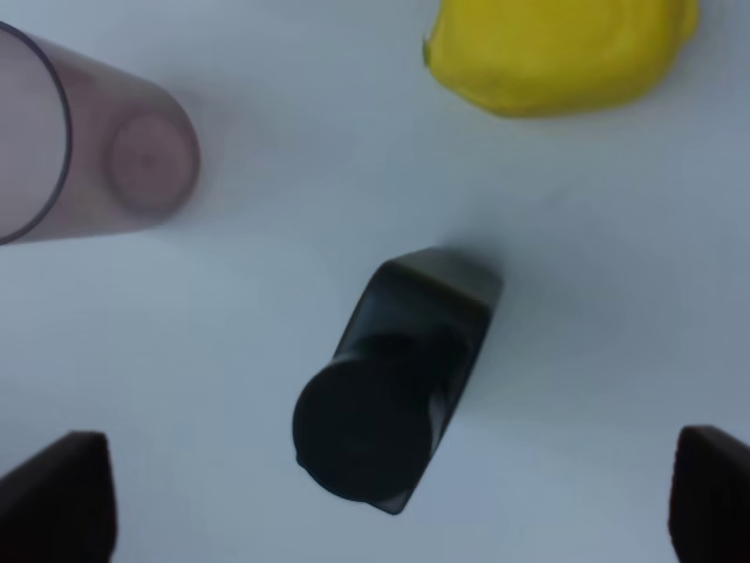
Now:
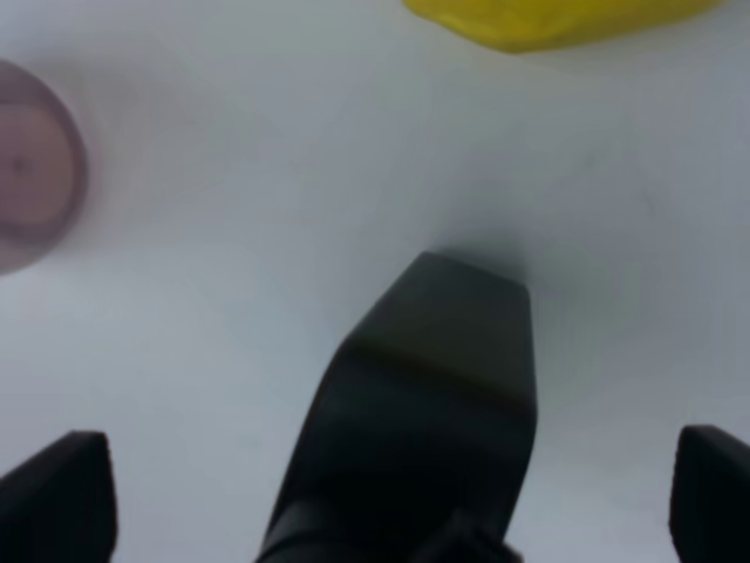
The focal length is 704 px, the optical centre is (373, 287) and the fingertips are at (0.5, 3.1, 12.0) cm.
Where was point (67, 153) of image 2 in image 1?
[185, 153]
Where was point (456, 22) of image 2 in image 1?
[467, 90]
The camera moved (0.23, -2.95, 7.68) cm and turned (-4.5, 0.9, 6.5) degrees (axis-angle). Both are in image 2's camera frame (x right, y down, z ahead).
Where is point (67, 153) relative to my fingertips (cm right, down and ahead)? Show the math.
In image 1: (185, 153)
Lens distortion: small
Corrected for the turn = (185, 153) rotated by (4.5, -0.9, -6.5) degrees = (152, 118)
Shift in x = 152 - 67 = 85 px
Pixels from centre = 152 - 373 = -221 px
Depth = (focal length * move right - pixels from centre * move ahead) / shift = (704 * 0.23 - (-221) * 7.68) / 85 = (161.92 - (-1697.28)) / 85 = 1859.2 / 85 = 21.9 cm
Right of the camera = (x - centre x) * depth / focal length = (67 - 373) * 21.9 / 704 = -9.5 cm
Down from the camera = (y - centre y) * depth / focal length = (153 - 287) * 21.9 / 704 = -4.2 cm
From the fingertips = (right, down, depth) - fingertips = (-9.5, -4.2, 21.9) - (0.5, 3.1, 12.0) = (-10.0, -7.3, 9.9) cm
Is that point where the fingertips would close? no
